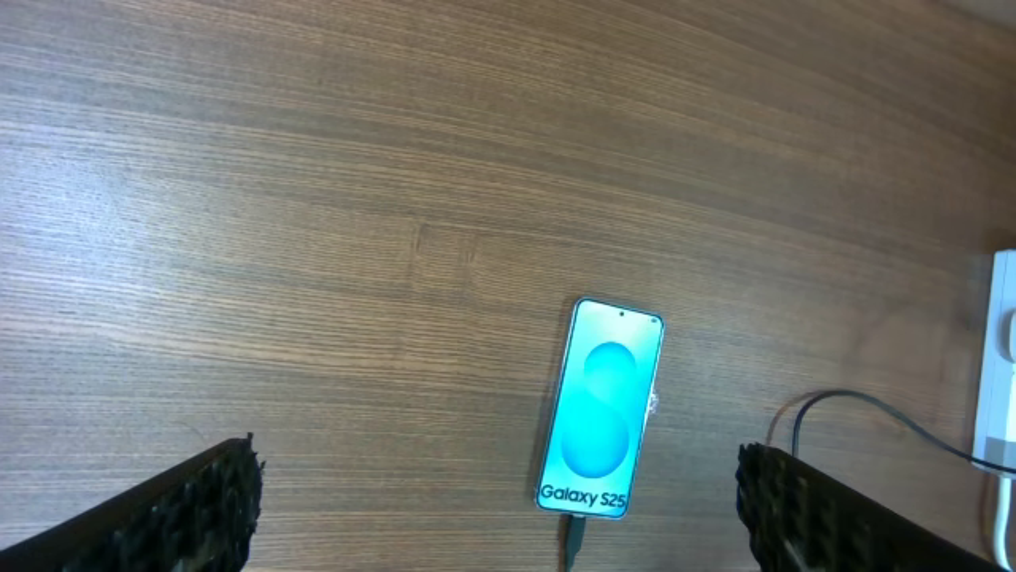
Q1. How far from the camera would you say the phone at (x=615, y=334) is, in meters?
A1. 0.361 meters

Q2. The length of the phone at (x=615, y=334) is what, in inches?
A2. 5.7 inches

